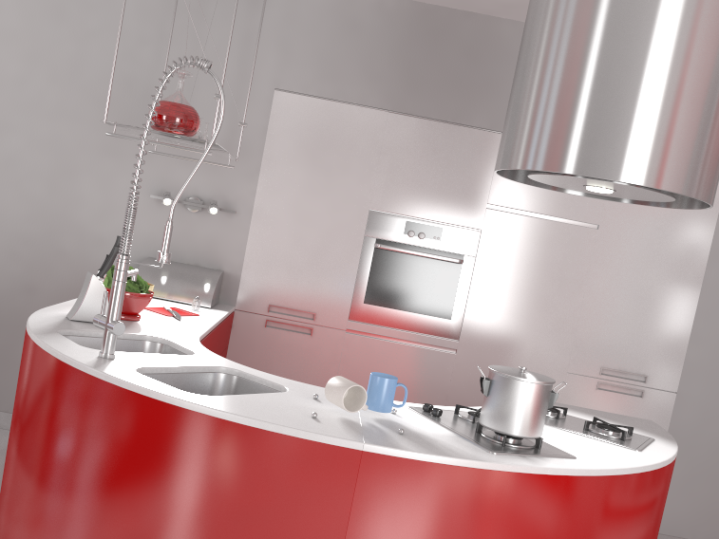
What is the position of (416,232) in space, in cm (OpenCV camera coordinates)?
(30, -19, 445)

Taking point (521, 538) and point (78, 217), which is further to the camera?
point (78, 217)

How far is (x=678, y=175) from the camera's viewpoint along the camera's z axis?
233 cm

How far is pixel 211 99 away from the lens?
14.4 feet

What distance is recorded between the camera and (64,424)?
7.76ft

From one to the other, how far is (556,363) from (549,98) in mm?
2381

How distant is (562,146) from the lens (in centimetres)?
236

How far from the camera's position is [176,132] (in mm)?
3389

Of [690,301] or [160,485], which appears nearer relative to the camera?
[160,485]

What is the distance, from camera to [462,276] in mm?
4475

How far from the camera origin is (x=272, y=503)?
2.08 metres

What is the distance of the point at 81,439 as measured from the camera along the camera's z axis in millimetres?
2306

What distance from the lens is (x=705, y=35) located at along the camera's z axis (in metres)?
2.31

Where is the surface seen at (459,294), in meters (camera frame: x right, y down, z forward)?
(0.53, 0.13, 4.48)

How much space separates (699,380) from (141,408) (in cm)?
336

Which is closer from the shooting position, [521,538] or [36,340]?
[521,538]

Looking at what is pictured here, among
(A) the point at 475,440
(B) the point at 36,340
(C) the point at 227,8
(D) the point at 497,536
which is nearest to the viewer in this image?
(D) the point at 497,536

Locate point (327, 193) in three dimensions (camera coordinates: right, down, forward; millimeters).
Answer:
(-170, -399, 4424)

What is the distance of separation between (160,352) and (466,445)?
50.0 inches

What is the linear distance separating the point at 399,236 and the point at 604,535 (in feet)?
7.64

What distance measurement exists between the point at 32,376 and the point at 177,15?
7.94 feet

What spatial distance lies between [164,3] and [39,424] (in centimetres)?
262

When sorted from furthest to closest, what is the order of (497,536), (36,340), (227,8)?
1. (227,8)
2. (36,340)
3. (497,536)
